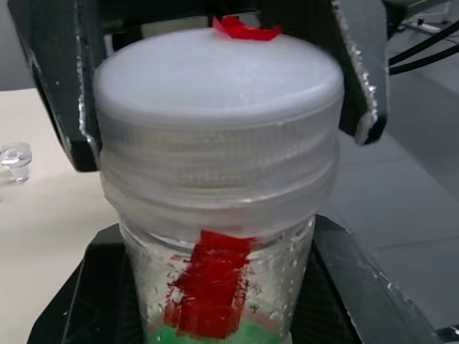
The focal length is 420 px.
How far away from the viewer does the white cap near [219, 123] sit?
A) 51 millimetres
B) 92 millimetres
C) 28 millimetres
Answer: A
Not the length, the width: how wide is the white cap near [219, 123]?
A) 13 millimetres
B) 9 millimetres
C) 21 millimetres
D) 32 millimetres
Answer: D
